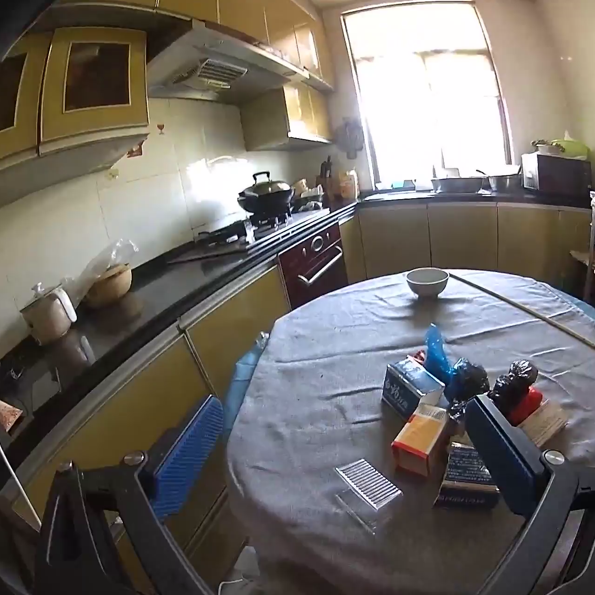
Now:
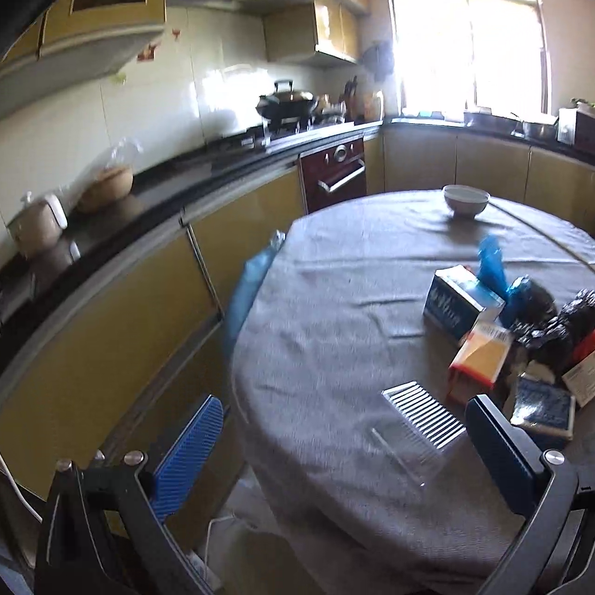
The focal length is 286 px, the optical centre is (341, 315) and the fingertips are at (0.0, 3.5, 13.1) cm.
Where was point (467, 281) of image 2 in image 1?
[413, 370]
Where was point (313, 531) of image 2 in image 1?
[296, 584]
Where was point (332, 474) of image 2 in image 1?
[306, 528]
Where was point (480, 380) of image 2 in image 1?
[416, 453]
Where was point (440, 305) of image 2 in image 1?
[392, 393]
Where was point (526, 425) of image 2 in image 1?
[455, 486]
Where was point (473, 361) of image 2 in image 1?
[411, 439]
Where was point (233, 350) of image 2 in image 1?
[229, 439]
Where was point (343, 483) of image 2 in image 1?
[314, 534]
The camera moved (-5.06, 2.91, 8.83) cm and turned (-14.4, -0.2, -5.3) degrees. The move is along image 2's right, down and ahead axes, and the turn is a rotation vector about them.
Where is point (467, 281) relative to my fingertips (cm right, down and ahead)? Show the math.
In image 1: (413, 370)
Lens distortion: too large to triangulate
Estimated depth ≈ 32.9 cm
Right of the camera ≈ 15.6 cm
Down from the camera ≈ -4.1 cm
From the fingertips = (right, down, depth) - fingertips = (15.6, -4.1, 32.9) - (0.0, 3.5, 13.1) = (15.6, -7.6, 19.8) cm
Between the fingers? no
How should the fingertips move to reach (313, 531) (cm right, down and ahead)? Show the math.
In image 1: (296, 584)
Lens distortion: too large to triangulate
Estimated depth ≈ 20.1 cm
Right of the camera ≈ -2.6 cm
Down from the camera ≈ 19.3 cm
From the fingertips = (right, down, depth) - fingertips = (-2.6, 19.3, 20.1) - (0.0, 3.5, 13.1) = (-2.6, 15.8, 7.0) cm
Between the fingers? no
